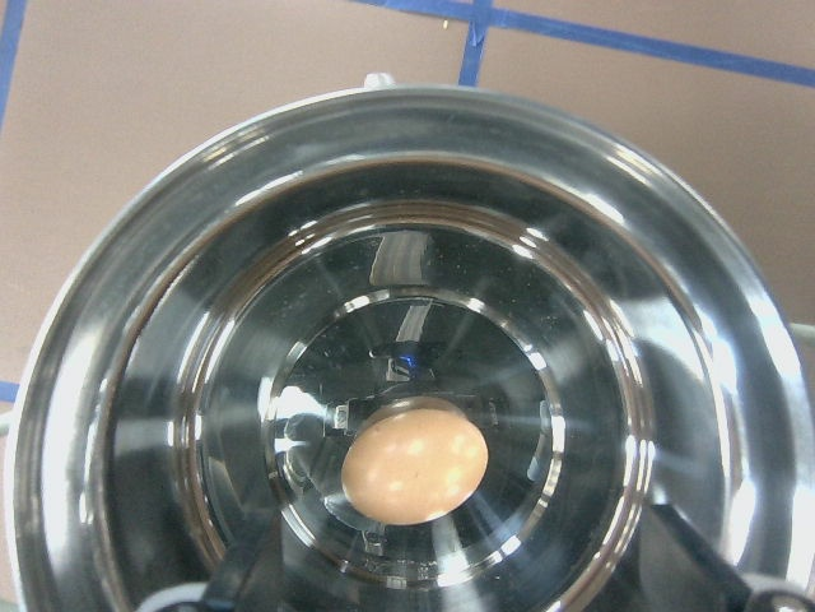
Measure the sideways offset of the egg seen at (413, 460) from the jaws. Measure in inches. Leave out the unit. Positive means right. -0.5
